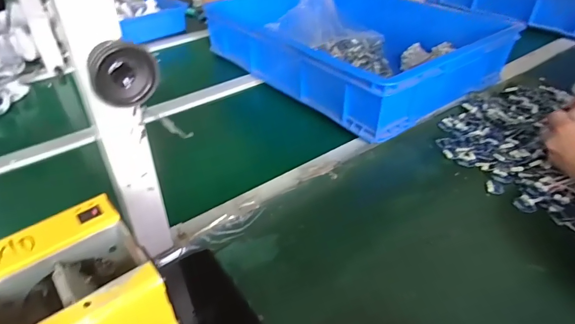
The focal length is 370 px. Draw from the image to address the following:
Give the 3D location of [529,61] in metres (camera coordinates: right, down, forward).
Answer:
(0.663, -0.275, 1.091)

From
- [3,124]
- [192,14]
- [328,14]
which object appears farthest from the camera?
[192,14]

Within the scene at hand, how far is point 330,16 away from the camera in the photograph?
90.2cm

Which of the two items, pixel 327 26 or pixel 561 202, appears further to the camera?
pixel 327 26

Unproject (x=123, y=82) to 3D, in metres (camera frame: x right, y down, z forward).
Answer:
(-0.137, -0.066, 0.300)

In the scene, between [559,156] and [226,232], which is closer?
[226,232]

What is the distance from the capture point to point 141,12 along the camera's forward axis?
108.3 cm

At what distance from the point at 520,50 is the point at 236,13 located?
0.814 metres

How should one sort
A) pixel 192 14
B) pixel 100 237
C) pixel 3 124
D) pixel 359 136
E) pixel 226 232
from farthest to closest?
pixel 192 14 > pixel 3 124 > pixel 359 136 > pixel 226 232 > pixel 100 237

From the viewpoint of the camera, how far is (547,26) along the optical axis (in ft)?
3.488

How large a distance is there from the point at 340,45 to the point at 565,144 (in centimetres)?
47.6

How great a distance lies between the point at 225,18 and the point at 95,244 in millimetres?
736

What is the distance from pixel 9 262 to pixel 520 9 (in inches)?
51.54

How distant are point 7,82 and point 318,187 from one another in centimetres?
70.5

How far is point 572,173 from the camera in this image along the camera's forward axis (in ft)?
1.847

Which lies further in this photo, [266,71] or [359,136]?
[266,71]

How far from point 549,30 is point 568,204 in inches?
28.40

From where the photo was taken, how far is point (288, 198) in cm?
54.5

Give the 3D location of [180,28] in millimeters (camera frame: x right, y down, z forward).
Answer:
(-332, -405, 1127)

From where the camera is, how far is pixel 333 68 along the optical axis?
0.673 m

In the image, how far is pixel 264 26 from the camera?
0.940 m

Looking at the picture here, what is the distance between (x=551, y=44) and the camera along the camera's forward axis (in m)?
1.072

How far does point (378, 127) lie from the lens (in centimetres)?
64.3
